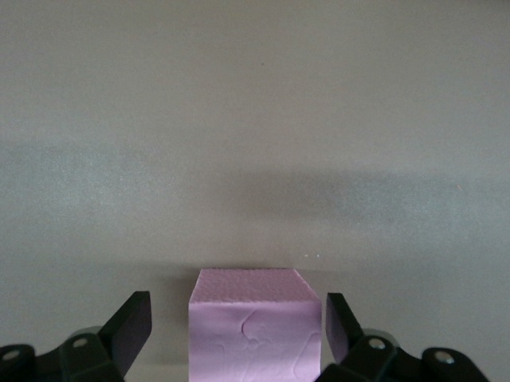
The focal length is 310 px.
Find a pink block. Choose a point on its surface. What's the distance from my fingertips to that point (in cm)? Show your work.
Where the fingertips would meet: pixel (238, 311), depth ~ 16.4 cm
Pink block: pixel (256, 317), depth ~ 13.9 cm
Forward = object depth - fingertip depth = 13.9 - 16.4 = -2.5 cm
Right of the fingertips ~ 1.0 cm
Down from the fingertips ~ -0.6 cm
Straight-line distance = sqrt(forward**2 + right**2 + down**2) = sqrt((-2.5)**2 + 1.0**2 + (-0.6)**2) = 2.8 cm
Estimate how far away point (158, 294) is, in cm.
19.4
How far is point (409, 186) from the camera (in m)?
0.204
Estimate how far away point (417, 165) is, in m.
0.204
